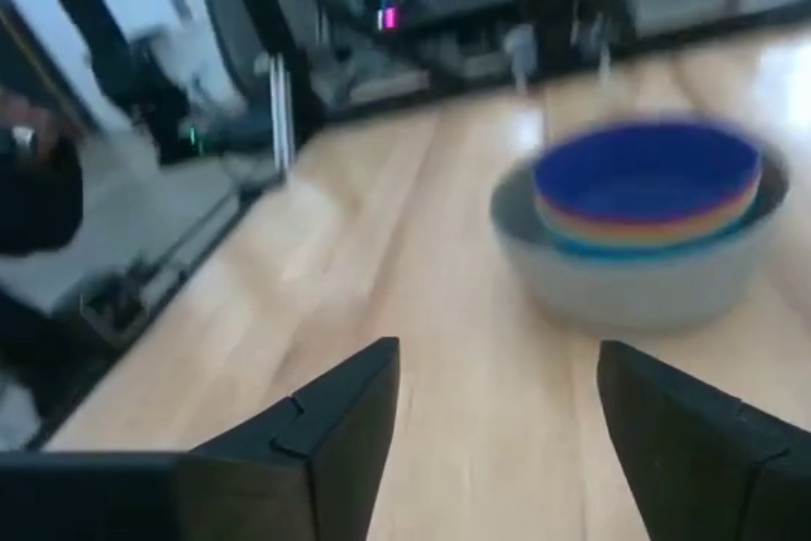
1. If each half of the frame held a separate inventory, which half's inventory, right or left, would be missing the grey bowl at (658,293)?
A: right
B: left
B
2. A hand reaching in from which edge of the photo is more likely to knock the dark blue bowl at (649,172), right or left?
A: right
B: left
A
